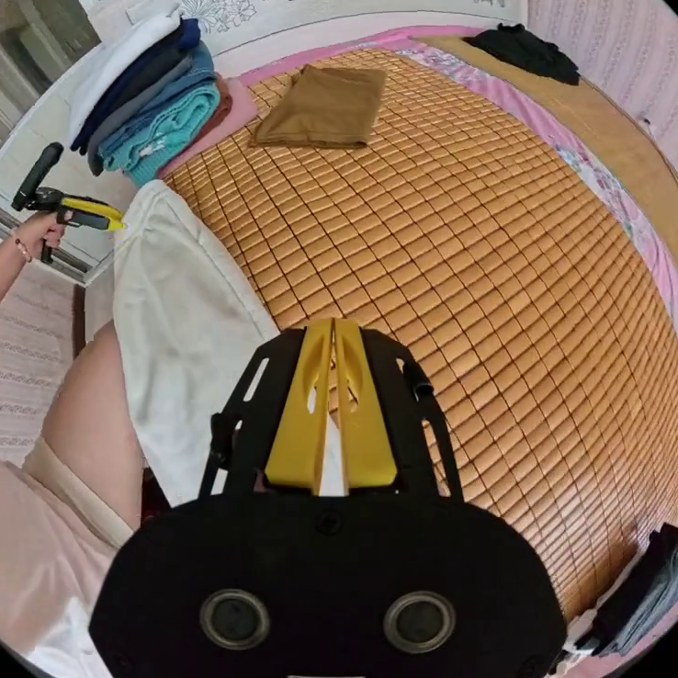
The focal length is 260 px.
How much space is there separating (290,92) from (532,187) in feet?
1.596

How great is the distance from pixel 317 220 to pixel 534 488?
0.436m

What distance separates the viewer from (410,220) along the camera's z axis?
12.09 inches

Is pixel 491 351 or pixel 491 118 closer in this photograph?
pixel 491 351

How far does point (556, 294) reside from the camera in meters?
0.269

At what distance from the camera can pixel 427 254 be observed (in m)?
0.298

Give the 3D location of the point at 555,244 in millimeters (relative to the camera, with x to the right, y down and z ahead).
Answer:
(319, -130, 283)

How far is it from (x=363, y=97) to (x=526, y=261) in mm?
404

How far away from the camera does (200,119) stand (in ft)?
0.949

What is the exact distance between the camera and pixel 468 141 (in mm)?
331

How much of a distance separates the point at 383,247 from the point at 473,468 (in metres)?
0.280

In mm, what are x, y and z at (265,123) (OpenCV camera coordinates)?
(-133, -388, 353)

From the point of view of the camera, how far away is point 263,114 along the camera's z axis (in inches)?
15.59

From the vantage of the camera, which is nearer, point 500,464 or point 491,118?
point 500,464

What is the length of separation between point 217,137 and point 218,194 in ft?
0.553

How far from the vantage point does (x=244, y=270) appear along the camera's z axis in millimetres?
318

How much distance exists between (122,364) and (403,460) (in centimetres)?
38.1

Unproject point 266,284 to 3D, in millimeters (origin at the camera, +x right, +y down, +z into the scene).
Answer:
(-91, -68, 310)

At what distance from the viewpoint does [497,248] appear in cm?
29.1

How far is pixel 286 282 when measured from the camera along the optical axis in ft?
1.006

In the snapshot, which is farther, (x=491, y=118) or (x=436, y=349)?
(x=491, y=118)
